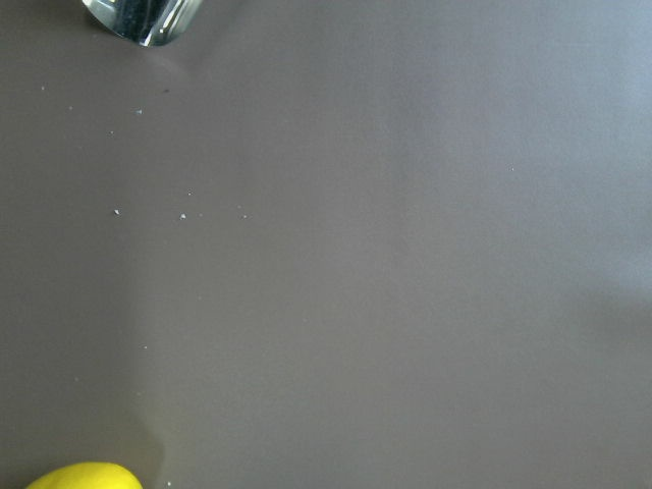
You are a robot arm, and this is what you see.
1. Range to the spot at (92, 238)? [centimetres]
28.9 centimetres
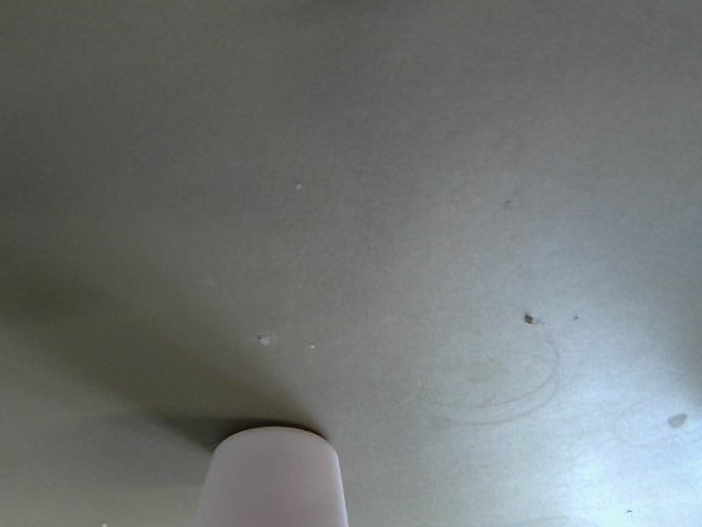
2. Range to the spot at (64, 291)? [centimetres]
19.0 centimetres
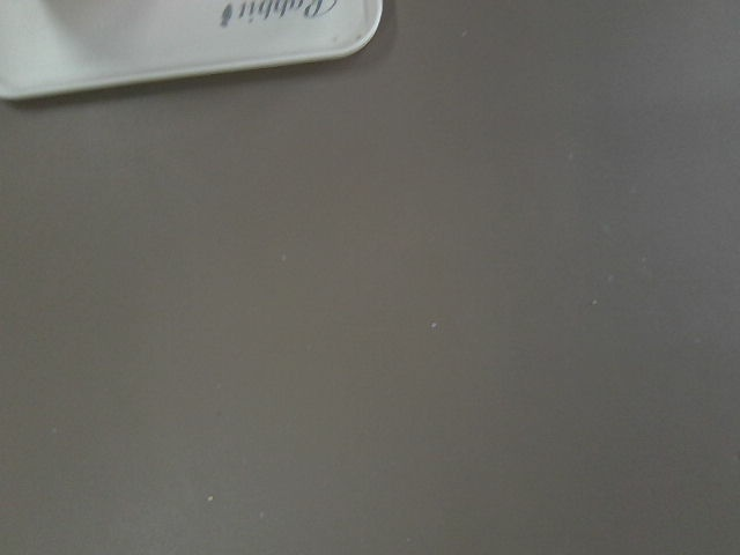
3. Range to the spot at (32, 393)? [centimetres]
39.1 centimetres
